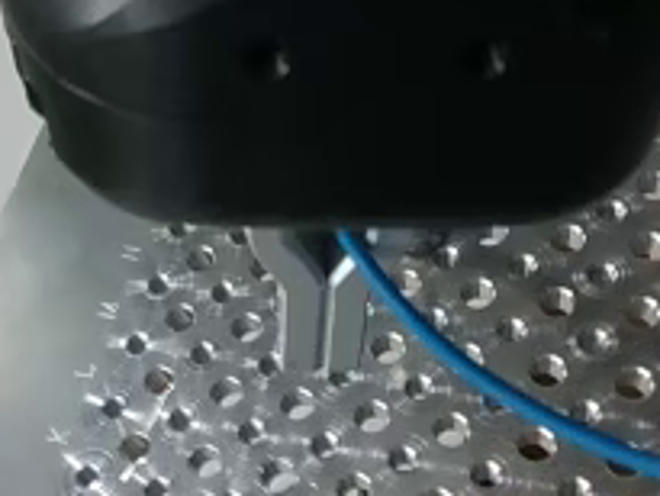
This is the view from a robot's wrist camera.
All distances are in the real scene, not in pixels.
<question>Based on this photo, what's the distance between the point at <619, 388> and the point at <265, 426>? Answer in a sentence.</question>
<answer>The segment joining the point at <619, 388> and the point at <265, 426> has a length of 9.0 cm.</answer>
<question>Find the real distance, not the image one, between the point at <490, 400> and the point at <24, 452>. Answer in a sentence.</question>
<answer>distance from the point at <490, 400> to the point at <24, 452> is roughly 12.6 cm</answer>
<question>How far does the camera sit from the point at <11, 468>? Answer in a sentence.</question>
<answer>The point at <11, 468> lies at roughly 25.9 cm from the camera.</answer>
<question>Give me the depth of the point at <24, 452>. Answer in a sentence.</question>
<answer>The estimated depth of the point at <24, 452> from the camera is 26.1 cm.</answer>
<question>How far is it from the point at <455, 326> over to the point at <181, 449>? Answer in a sentence.</question>
<answer>The vector from the point at <455, 326> to the point at <181, 449> has a length of 8.0 cm.</answer>
<question>Depth to the point at <490, 400>, please. Answer in a sentence.</question>
<answer>As far as I can tell, the point at <490, 400> is 24.7 cm from the camera.</answer>
<question>Is the gap between the camera and the point at <619, 388> smaller than 50 cm? (Y/N)</question>
<answer>Y.</answer>
